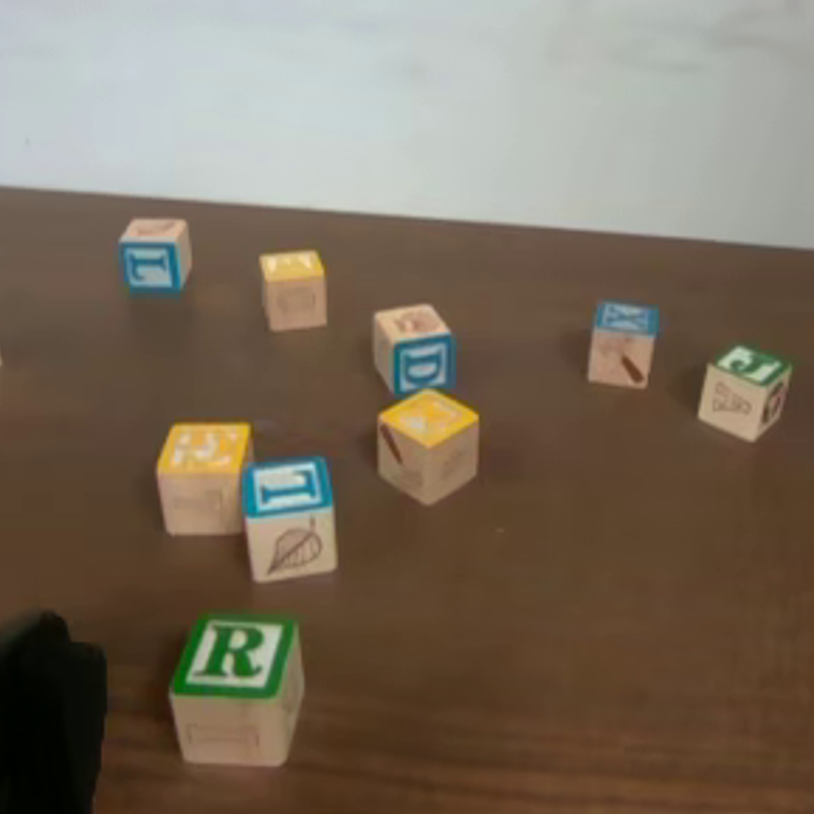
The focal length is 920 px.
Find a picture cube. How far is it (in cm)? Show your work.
Location: (207, 449)
Opposite edges: (204, 423), (204, 533)
Size in pixels = 533 - 423 = 110 px
Real size ≈ 4.1 cm
Distance from the camera = focal length · real size / size in pixels = 920 · 4.1 / 110 = 34.3 cm
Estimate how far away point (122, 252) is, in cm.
49.6
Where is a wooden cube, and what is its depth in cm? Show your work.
Location: (238, 680)
Opposite edges: (236, 615), (236, 764)
Size in pixels = 764 - 615 = 149 px
Real size ≈ 4.2 cm
Distance from the camera = focal length · real size / size in pixels = 920 · 4.2 / 149 = 25.9 cm
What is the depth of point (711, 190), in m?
0.613
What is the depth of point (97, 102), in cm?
59.6
